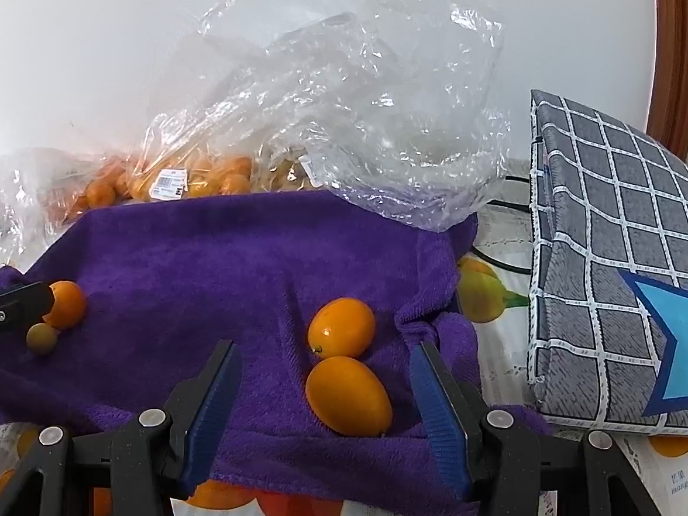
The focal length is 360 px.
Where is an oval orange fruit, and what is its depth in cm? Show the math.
Pixel: (343, 326)
Edge pixels: (308, 328), (375, 326)
Size in the image = sqrt((375 - 308)^2 + (328 - 326)^2) = 67 px
True size ≈ 3.4 cm
Distance = focal length * true size / size in the image = 360 * 3.4 / 67 = 18.3 cm
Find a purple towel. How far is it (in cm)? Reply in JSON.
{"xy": [174, 278], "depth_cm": 26.3}
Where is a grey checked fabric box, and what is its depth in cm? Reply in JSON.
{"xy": [612, 202], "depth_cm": 21.7}
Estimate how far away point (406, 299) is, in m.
0.219
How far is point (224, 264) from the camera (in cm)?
27.1
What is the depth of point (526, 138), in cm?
39.0
